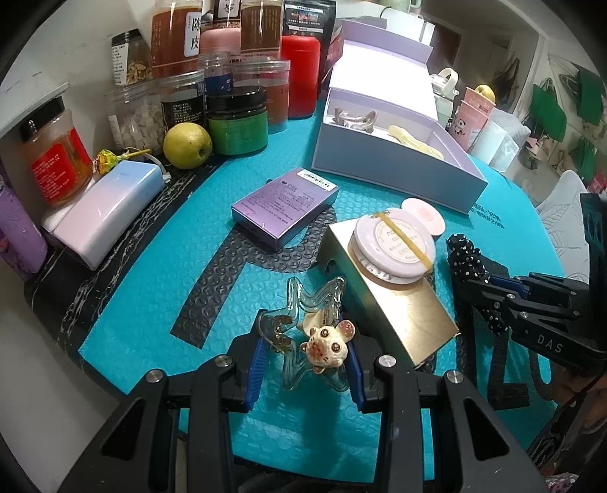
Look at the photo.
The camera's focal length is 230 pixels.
- What's the camera-distance offset of the point at (365, 182) beyond the point at (322, 340)?
- 164 millimetres
- At what distance from the camera does the point at (347, 336) appear?
- 93 millimetres
- What's the distance from my viewpoint to the point at (226, 239)?
- 175 millimetres
- Relative to the point at (184, 102), how far back does the point at (241, 84) sit?
- 39 millimetres
- Estimate depth: the point at (202, 239).
- 173 millimetres
